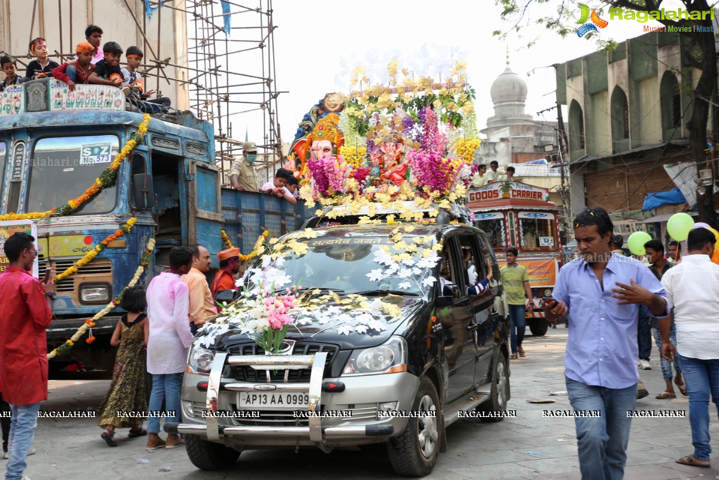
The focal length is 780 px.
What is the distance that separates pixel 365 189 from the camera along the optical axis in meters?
10.9

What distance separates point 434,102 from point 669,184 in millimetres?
17140

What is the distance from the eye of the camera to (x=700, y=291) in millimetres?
5988

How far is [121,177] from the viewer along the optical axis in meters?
8.88

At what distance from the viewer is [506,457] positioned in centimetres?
648

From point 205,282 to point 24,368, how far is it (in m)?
2.37

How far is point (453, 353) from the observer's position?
6566mm

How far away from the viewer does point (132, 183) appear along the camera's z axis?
8.91 m

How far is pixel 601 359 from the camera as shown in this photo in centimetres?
444

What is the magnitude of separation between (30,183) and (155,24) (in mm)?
14217

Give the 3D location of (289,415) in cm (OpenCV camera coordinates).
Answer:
(-49, 123, 547)

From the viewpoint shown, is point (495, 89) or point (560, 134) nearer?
point (560, 134)

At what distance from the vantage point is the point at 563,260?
22234mm

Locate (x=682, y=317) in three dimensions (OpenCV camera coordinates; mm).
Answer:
(2499, 595, 6027)

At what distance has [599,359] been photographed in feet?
14.6

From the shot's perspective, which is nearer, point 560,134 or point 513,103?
point 560,134

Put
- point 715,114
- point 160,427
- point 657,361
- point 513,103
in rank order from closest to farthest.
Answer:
point 160,427
point 657,361
point 715,114
point 513,103

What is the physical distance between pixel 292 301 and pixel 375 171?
17.5ft

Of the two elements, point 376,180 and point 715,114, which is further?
point 715,114

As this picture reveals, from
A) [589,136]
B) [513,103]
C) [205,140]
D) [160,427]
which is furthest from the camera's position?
[513,103]

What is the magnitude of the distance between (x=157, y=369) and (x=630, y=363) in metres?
4.21

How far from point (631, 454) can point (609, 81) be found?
76.1 ft

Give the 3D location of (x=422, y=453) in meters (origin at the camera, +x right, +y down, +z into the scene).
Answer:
(0.46, 1.58, 5.77)
